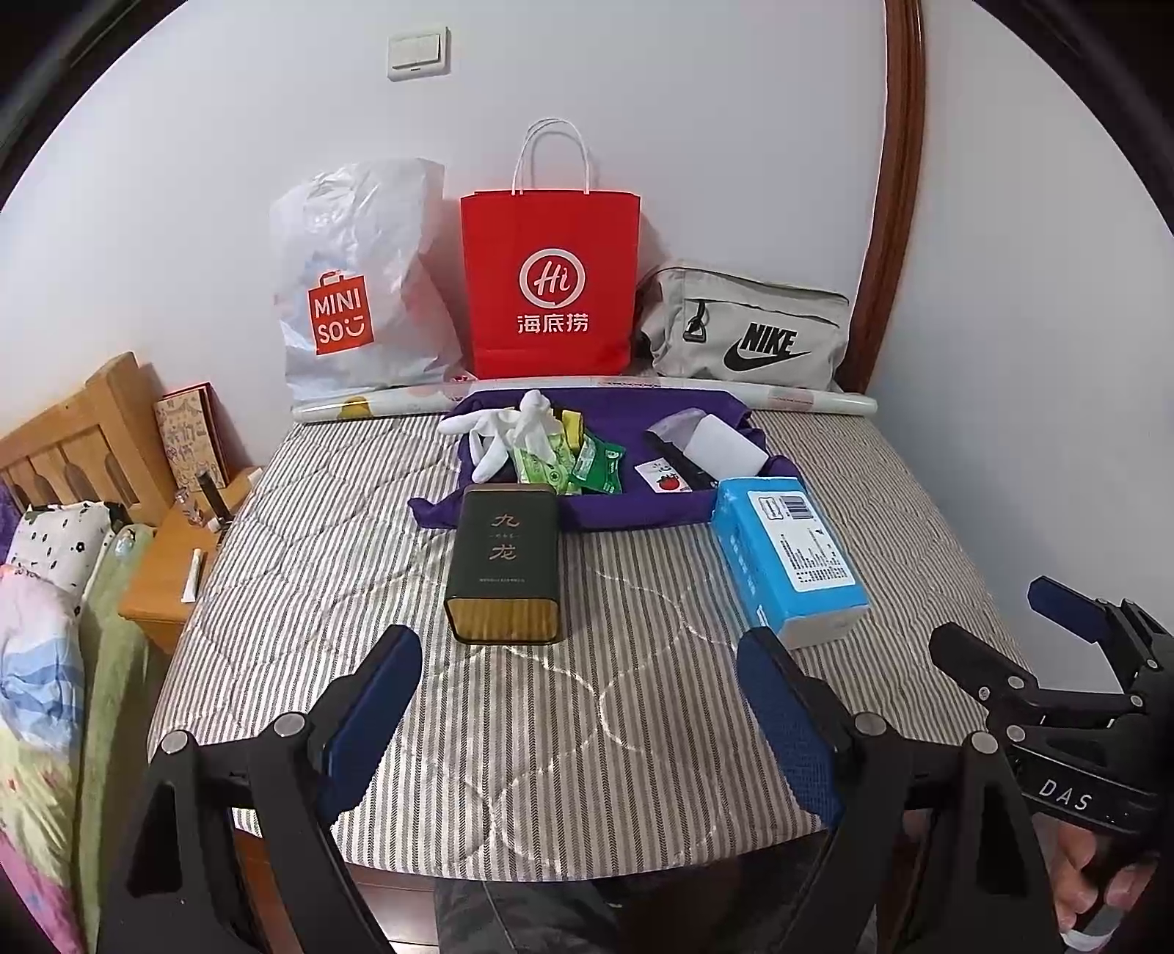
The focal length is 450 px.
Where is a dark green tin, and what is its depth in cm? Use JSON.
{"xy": [506, 566], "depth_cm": 31.3}
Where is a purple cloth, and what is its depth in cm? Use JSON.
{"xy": [638, 507], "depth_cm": 41.2}
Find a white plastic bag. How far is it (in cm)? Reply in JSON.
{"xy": [352, 294], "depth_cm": 45.2}
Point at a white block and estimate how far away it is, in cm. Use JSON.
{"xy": [723, 445], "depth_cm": 45.2}
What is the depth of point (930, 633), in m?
0.340
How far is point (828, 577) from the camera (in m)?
0.318
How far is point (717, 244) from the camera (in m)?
0.621
